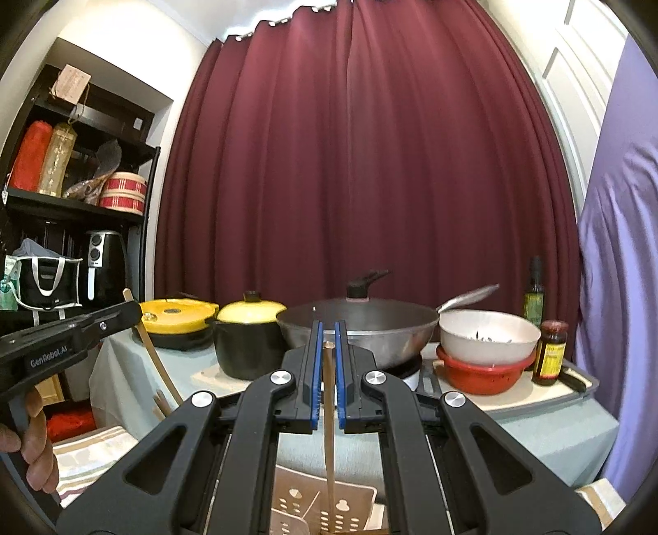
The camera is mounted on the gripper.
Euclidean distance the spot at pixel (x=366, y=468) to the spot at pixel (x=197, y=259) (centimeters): 106.7
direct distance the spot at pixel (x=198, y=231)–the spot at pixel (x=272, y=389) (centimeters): 116.3
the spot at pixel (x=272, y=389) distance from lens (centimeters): 6.9
